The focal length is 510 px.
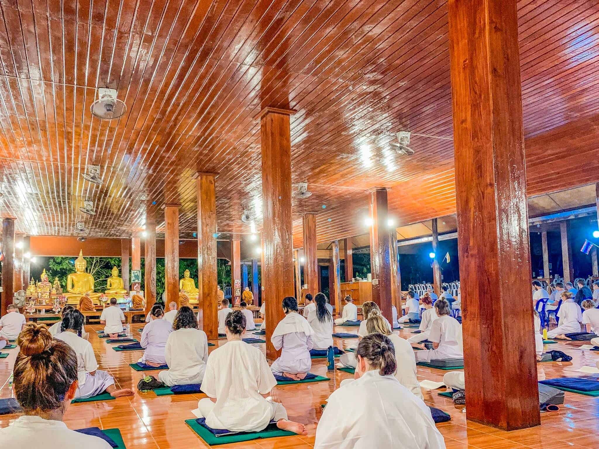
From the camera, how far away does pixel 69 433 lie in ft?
5.39

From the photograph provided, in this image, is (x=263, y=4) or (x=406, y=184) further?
(x=406, y=184)

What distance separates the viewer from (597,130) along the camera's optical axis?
9.18 metres

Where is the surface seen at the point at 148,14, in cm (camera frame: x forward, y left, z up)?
(500, 149, 208)

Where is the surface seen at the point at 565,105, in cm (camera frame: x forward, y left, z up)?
(800, -420, 188)

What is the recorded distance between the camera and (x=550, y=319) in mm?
15141

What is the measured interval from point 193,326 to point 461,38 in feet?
13.7

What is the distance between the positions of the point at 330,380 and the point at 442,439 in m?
4.50

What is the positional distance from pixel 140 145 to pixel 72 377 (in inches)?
308

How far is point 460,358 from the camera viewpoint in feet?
23.9

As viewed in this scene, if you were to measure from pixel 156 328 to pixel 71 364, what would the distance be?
6012 millimetres

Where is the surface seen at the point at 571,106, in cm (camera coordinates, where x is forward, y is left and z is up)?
(804, -433, 188)

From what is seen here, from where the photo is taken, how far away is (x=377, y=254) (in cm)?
1225

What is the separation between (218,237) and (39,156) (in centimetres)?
1411

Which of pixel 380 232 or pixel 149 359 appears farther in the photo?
pixel 380 232

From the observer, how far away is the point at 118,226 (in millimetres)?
19016

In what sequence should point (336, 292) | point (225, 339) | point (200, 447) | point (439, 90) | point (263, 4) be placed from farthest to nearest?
point (336, 292) > point (225, 339) > point (439, 90) > point (263, 4) > point (200, 447)

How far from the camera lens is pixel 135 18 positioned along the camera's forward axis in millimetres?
5051

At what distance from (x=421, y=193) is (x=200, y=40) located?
9406 millimetres

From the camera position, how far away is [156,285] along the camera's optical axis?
1620 centimetres

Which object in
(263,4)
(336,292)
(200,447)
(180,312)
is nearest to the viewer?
(200,447)

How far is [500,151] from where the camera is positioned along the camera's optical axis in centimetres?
403
